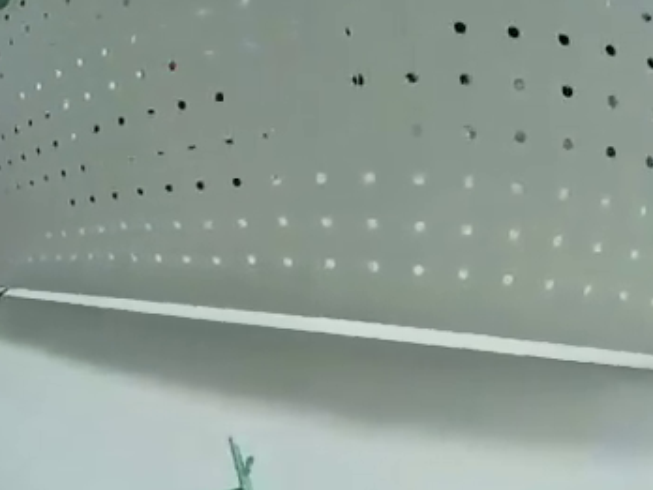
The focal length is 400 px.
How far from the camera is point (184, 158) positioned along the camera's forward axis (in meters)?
0.228

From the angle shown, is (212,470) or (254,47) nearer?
(212,470)

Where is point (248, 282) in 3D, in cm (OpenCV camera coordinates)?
(-5.1, 2.4, 25.6)

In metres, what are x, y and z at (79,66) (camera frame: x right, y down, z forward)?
(-0.158, -0.133, 0.215)

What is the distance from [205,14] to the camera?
0.185 metres

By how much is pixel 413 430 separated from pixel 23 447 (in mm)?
225

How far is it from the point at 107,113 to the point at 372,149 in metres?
0.172

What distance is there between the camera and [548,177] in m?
0.176

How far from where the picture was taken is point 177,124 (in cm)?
21.9

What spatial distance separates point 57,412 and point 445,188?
26.4 cm

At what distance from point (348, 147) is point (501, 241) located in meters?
0.093

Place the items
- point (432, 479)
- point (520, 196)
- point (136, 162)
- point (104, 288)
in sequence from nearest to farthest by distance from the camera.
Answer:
point (432, 479) → point (520, 196) → point (136, 162) → point (104, 288)

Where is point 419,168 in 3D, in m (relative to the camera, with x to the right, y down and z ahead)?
(0.047, -0.040, 0.195)

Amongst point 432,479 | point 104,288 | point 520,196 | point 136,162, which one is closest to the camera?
point 432,479

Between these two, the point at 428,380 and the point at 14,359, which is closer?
the point at 428,380

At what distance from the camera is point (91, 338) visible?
0.265 metres

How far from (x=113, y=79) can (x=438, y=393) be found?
27.0 cm

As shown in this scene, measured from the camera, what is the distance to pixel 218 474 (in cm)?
15.4

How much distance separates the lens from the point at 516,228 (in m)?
0.192

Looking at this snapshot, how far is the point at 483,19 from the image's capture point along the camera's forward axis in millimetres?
154

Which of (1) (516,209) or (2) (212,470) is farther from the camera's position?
(1) (516,209)

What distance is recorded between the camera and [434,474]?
0.488 ft

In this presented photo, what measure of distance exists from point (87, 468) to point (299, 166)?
0.198 metres
